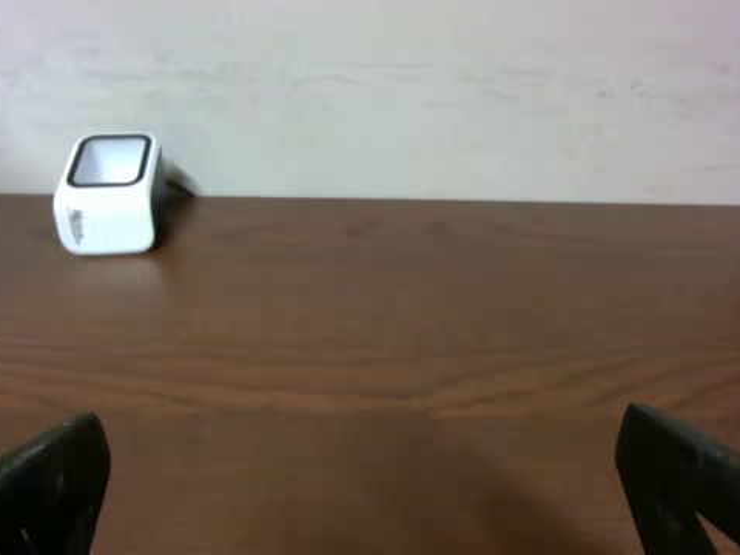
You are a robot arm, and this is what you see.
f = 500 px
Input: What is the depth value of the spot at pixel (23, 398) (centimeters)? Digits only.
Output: 31.5
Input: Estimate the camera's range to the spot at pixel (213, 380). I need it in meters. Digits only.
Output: 0.333
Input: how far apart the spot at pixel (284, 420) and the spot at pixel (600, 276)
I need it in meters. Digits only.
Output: 0.314
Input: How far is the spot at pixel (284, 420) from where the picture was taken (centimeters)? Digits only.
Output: 30.6
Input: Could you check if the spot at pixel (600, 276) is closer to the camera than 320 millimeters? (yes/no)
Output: no
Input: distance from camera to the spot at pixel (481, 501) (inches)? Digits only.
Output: 10.3
